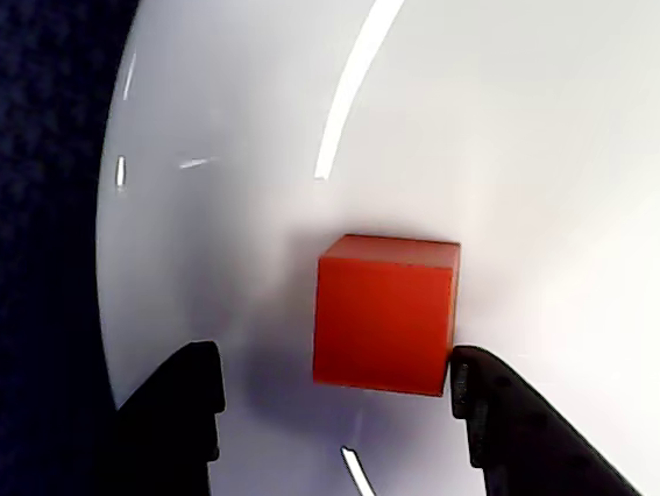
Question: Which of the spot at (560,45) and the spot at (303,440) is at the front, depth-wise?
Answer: The spot at (560,45)

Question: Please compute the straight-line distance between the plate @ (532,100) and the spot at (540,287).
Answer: 3.5 cm

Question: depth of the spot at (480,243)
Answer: 11.6 cm

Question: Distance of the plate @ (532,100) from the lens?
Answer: 10.9 cm

